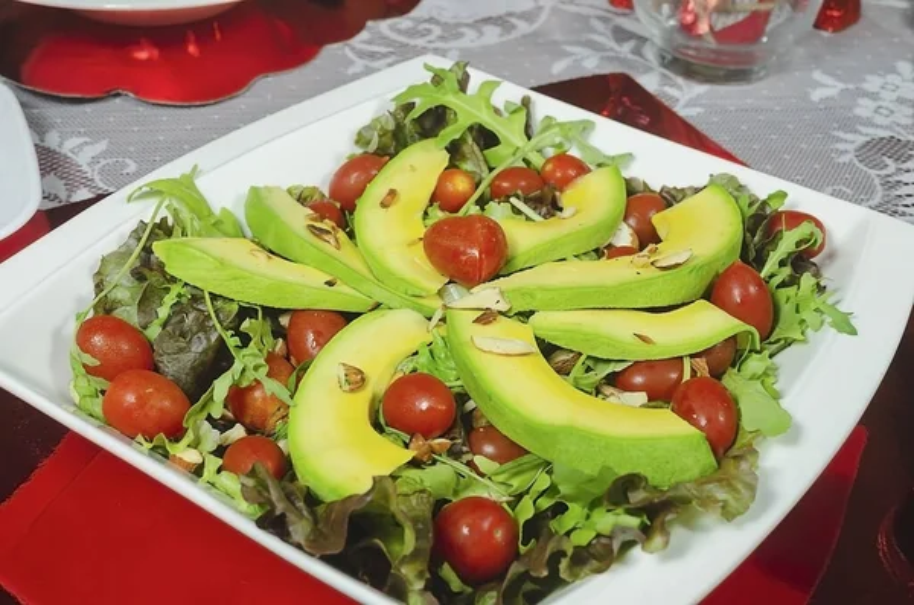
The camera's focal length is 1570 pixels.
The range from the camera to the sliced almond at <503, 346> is 48.0 centimeters.
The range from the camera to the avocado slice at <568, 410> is 45.7 centimeters.
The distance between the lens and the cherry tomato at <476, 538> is 43.9 centimeters.
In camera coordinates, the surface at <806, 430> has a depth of 47.0 centimeters.
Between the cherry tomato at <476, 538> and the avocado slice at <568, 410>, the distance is 4.7 centimeters.
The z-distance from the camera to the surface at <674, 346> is 49.4 centimeters.
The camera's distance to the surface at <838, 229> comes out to 57.3 centimeters.
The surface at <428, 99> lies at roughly 61.9 centimeters from the camera.
